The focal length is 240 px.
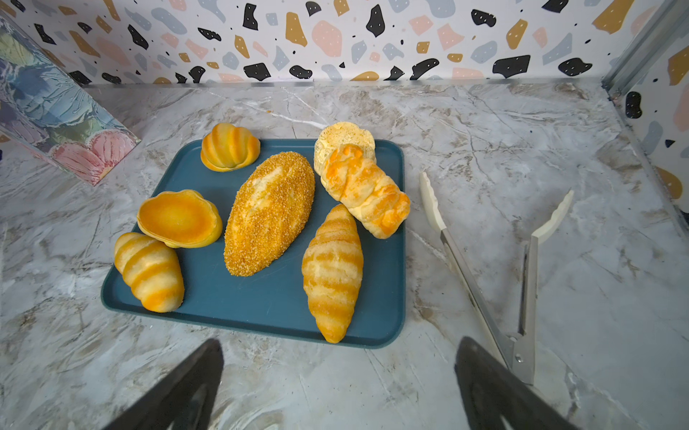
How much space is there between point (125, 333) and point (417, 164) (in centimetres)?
43.1

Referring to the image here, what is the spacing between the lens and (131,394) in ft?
0.848

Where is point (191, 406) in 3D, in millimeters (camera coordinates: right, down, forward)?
(-48, 59, 78)

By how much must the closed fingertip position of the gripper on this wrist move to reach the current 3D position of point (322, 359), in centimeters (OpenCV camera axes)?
(-1.6, 9.3, 15.7)

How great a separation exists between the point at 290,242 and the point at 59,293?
13.10 inches

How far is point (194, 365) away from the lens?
0.254ft

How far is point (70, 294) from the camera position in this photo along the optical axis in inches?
12.84

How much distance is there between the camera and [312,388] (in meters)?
0.241

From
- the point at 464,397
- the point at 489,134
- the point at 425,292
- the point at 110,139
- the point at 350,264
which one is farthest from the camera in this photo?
the point at 110,139

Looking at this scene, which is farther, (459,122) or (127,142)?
(127,142)

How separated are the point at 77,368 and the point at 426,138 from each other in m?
0.530

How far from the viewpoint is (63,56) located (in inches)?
22.67

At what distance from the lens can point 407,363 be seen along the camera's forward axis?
24.1 cm

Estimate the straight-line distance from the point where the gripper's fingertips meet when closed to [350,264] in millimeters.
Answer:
153

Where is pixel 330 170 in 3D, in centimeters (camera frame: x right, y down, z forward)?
(-0.9, -4.4, 26.5)

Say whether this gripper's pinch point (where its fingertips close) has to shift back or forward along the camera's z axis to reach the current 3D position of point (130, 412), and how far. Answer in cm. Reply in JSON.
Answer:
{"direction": "back", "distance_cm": 3.3}

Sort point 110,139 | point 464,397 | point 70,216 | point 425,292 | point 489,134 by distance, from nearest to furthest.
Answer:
point 464,397
point 425,292
point 489,134
point 70,216
point 110,139

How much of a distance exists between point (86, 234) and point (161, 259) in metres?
0.192

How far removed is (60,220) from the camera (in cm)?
39.4

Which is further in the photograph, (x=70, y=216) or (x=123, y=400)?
(x=70, y=216)

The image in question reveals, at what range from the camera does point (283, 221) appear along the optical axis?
278mm

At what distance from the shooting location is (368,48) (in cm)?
45.5

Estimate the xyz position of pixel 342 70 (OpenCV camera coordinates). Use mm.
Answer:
(7, -274, 496)

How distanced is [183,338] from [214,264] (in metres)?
0.083

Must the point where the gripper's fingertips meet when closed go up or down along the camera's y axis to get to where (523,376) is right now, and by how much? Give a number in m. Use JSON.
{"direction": "down", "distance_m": 0.071}

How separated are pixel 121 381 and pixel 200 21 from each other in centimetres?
55.8

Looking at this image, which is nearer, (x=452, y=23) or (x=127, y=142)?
(x=452, y=23)
